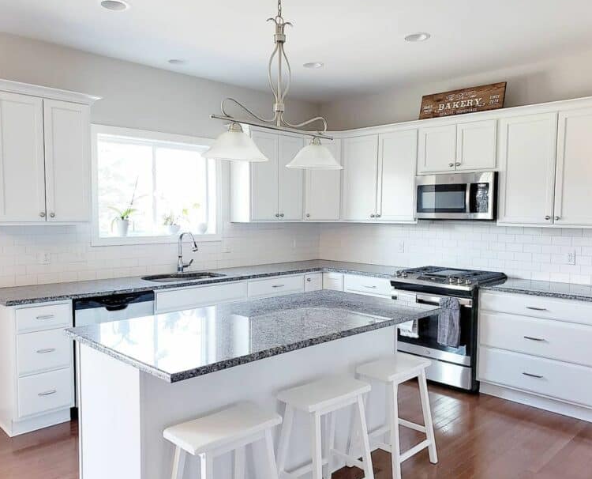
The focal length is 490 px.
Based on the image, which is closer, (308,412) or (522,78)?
(308,412)

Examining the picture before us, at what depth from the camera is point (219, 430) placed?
1.88 m

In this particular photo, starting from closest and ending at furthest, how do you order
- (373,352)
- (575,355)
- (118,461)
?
(118,461) < (373,352) < (575,355)

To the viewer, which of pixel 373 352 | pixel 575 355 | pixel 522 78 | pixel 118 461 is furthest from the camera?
pixel 522 78

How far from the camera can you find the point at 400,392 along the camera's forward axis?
3982mm

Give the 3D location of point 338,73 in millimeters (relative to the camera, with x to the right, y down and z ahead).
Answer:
(396, -1550, 4565)

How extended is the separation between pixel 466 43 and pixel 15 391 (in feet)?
13.2

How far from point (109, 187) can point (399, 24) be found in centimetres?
271

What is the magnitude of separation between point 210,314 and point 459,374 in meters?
2.40

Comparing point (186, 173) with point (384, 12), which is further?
point (186, 173)

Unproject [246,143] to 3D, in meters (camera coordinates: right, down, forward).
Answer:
(-0.24, -0.48, 2.42)

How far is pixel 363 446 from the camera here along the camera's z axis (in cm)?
237

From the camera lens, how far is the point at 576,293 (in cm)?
353

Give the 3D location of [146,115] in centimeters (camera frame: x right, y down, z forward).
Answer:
(-134, -110, 436)

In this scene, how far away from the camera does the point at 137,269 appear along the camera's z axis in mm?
4354

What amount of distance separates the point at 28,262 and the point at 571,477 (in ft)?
12.7

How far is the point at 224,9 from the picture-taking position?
3113mm

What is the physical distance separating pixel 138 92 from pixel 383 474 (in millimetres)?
3588

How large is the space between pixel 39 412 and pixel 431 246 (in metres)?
3.66

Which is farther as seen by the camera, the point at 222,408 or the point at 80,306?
the point at 80,306

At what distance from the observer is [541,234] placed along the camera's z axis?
418 cm

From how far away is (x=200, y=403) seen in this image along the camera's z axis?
210 centimetres

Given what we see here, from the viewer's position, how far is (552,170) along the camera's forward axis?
3.83 m
